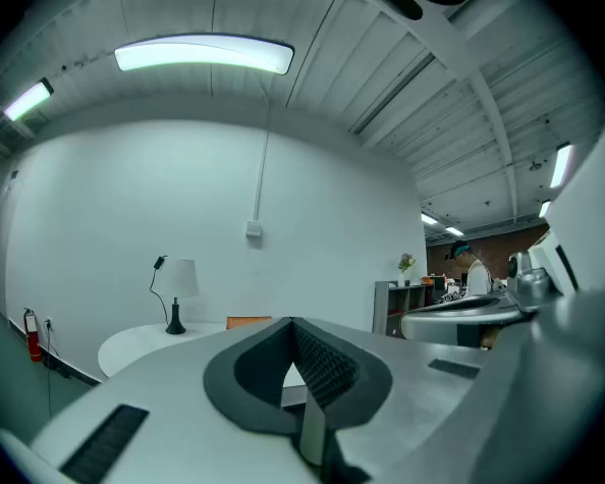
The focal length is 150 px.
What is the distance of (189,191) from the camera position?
2.730ft

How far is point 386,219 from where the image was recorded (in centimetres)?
138.3

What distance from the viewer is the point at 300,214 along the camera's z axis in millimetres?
1071

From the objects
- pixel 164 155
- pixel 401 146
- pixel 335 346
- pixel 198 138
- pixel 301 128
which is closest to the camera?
pixel 335 346

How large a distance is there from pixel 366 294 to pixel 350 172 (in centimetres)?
107.6

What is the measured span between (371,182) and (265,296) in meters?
1.381

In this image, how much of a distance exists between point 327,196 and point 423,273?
139.7 centimetres

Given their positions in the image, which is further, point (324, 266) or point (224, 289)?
point (324, 266)

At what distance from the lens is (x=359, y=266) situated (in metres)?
1.172

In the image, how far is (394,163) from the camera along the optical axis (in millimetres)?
1657

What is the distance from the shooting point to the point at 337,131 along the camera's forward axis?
1.403 metres

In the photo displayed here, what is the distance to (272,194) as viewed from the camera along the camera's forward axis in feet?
3.356

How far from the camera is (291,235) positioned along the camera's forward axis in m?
1.020

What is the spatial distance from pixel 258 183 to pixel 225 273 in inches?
24.86

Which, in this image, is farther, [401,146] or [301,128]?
[401,146]

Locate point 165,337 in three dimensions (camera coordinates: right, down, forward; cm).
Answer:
(-59.3, 42.2, 46.1)

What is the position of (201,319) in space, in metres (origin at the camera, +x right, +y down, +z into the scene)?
(-0.586, 0.454, 0.734)
